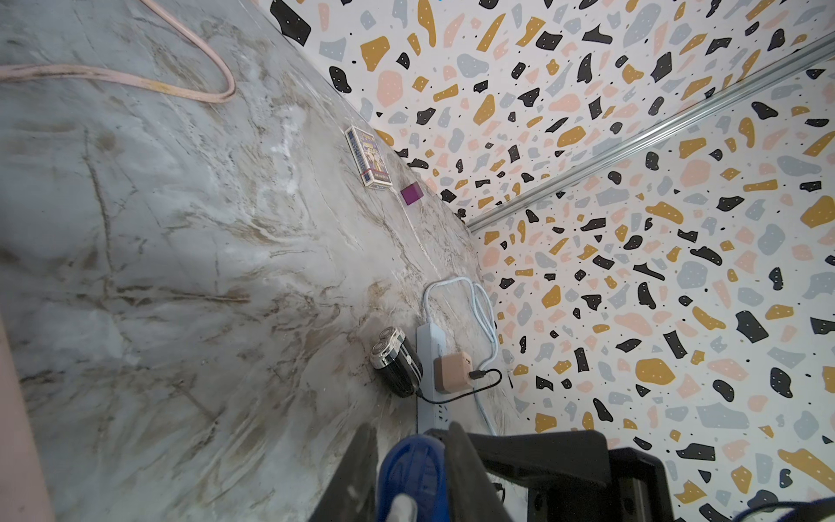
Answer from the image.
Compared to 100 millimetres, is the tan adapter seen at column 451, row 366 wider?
Nope
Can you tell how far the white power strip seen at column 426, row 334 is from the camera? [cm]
About 41.6 centimetres
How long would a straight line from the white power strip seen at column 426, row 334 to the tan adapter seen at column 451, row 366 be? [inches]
About 2.4 inches
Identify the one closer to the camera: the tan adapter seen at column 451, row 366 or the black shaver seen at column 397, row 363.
The black shaver
